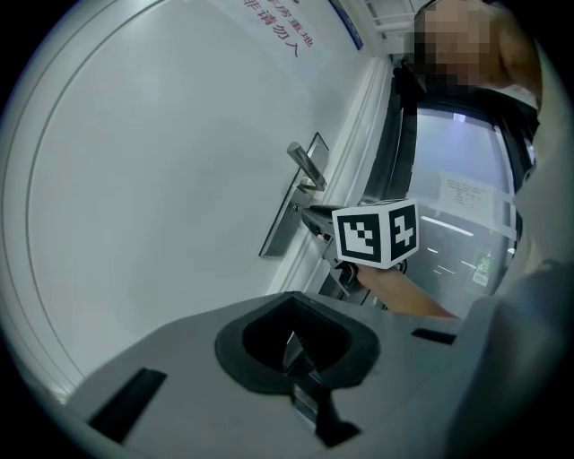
the spot at pixel (255, 124) vs the spot at pixel (308, 230) farther: spot at pixel (308, 230)
larger camera distance the spot at pixel (203, 223) or the spot at pixel (262, 178): spot at pixel (262, 178)
range to the spot at pixel (202, 203) (inches): 7
the spot at pixel (262, 178) → the spot at pixel (255, 124) length (inches): 4
the spot at pixel (290, 151) z-depth (inches): 8
depth to the spot at pixel (394, 164) (inches): 23
3D distance between the spot at pixel (394, 164) and the spot at pixel (202, 203) (inches): 34
